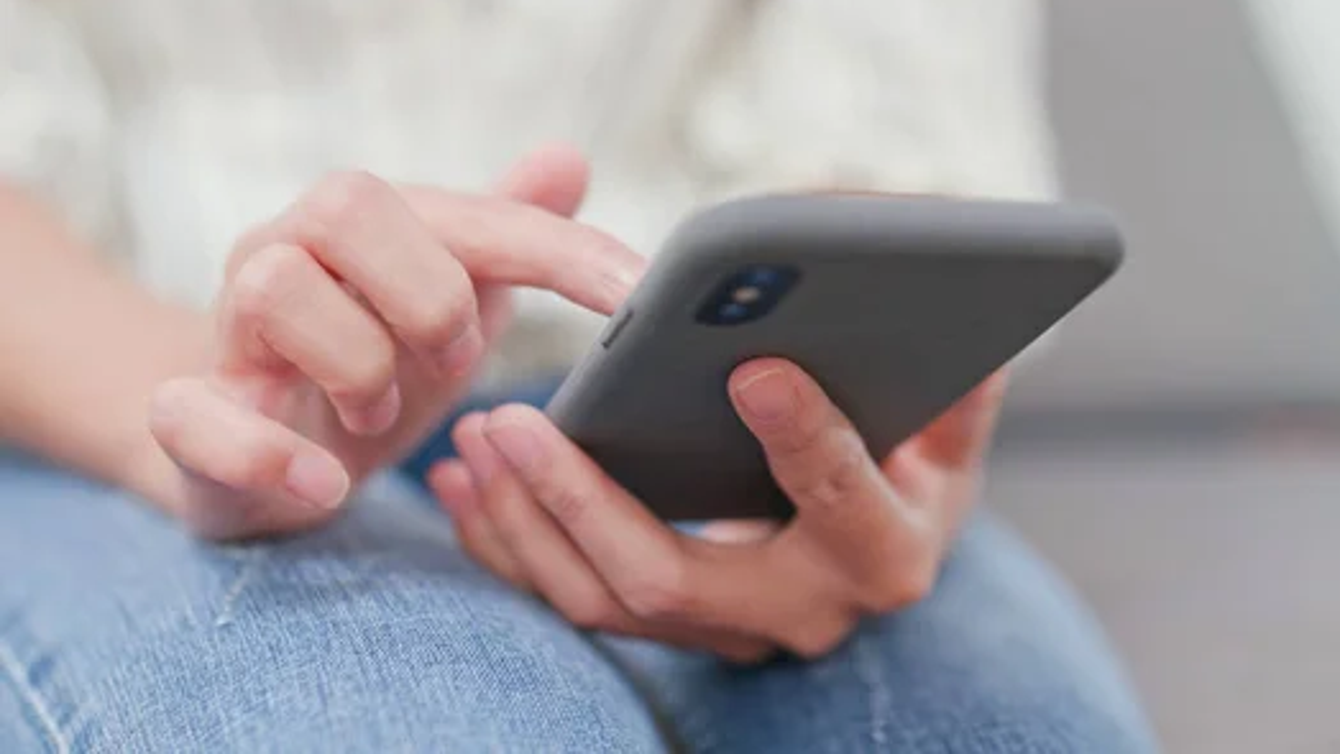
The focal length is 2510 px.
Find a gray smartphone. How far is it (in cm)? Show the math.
Position in the image: (819, 318)
Edges: (558, 425), (1111, 221)
Span in pixels = √((1111 - 558)² + (425 - 221)²) = 589 px
Real span ≈ 11.4 cm
Distance from the camera = focal length × real span / span in pixels = 2510 × 11.4 / 589 = 48.6 cm
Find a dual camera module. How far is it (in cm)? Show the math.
Position in the image: (747, 295)
Edges: (699, 318), (796, 272)
Span in pixels = √((796 - 699)² + (318 - 272)²) = 107 px
Real span ≈ 2.0 cm
Distance from the camera = focal length × real span / span in pixels = 2510 × 2.0 / 107 = 46.9 cm
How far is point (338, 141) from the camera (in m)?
0.719
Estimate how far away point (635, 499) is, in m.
0.557
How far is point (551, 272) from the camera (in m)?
0.527
